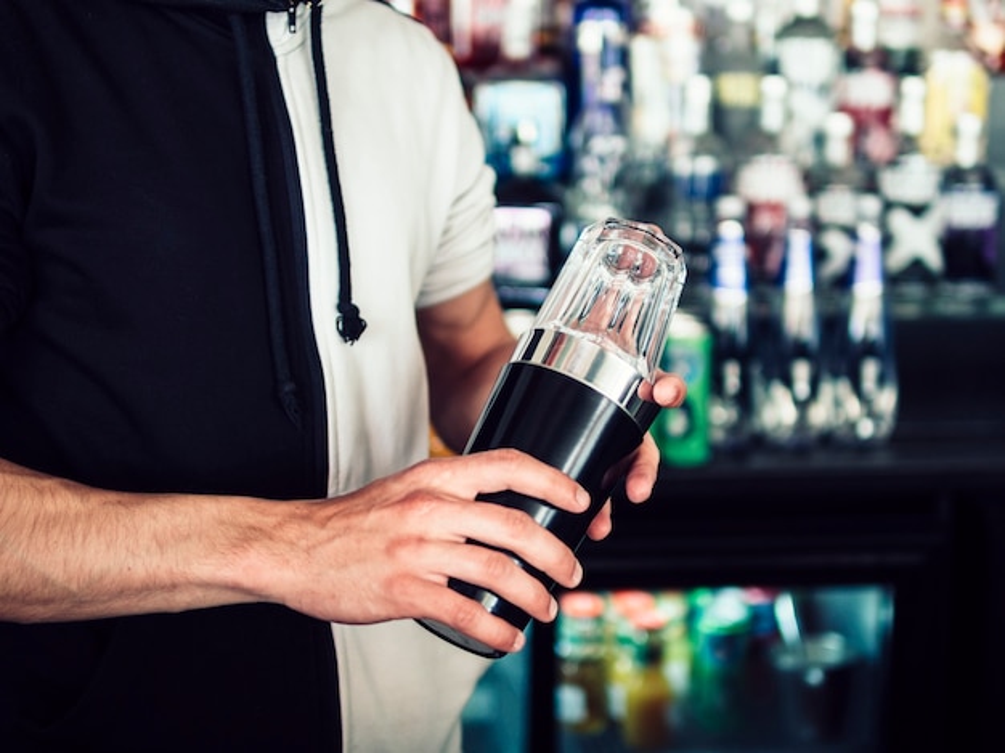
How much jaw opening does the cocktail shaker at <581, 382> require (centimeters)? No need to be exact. 8 cm
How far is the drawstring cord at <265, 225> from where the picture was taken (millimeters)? 1096 mm
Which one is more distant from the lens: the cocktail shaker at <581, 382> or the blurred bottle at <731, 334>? The blurred bottle
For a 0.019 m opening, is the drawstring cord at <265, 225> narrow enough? Yes
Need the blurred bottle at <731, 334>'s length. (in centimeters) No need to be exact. 28 cm
